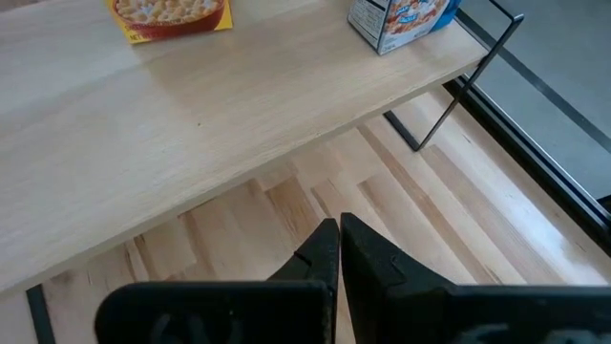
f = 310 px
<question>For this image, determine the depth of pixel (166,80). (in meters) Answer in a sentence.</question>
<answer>Judging by eye, pixel (166,80) is 0.202 meters from the camera.</answer>
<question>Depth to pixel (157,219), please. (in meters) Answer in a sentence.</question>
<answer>In camera coordinates, pixel (157,219) has a depth of 0.168 meters.</answer>
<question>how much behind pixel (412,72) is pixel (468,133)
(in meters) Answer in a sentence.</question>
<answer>The additional distance from the camera to pixel (468,133), beyond pixel (412,72), is 0.160 meters.</answer>
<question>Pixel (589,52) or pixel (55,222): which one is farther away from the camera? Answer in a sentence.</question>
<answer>Between pixel (589,52) and pixel (55,222), the one lying at greater depth is pixel (589,52).</answer>
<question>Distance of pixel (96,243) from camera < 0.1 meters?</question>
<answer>No.</answer>
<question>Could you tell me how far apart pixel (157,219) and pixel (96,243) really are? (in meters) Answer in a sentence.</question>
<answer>The segment joining pixel (157,219) and pixel (96,243) has a length of 0.030 meters.</answer>
